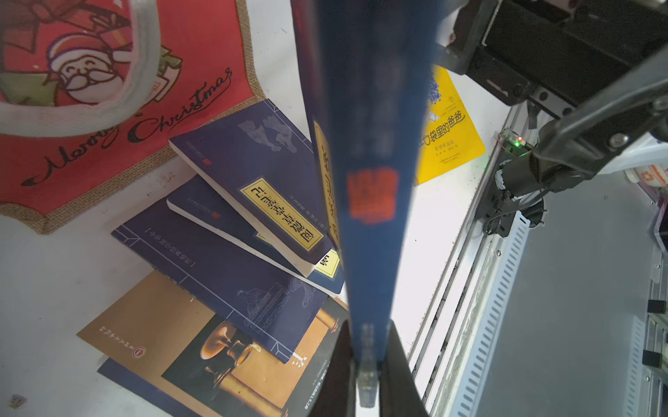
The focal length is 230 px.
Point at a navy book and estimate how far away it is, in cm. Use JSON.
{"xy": [249, 152], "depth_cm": 27.5}
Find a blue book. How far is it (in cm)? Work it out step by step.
Position in the image: (251, 293)
Edge pixels: (144, 210), (306, 329)
Apparent size = √((306 − 144)² + (329 − 210)²) = 201 px
True size ≈ 20.0 cm
Depth = focal length × true size ÷ apparent size = 230 × 20.0 ÷ 201 = 22.9 cm
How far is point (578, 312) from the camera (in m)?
0.44
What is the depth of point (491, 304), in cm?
38.3
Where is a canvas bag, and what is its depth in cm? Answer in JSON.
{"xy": [80, 58], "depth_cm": 15.2}
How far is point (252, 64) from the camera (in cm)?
26.5
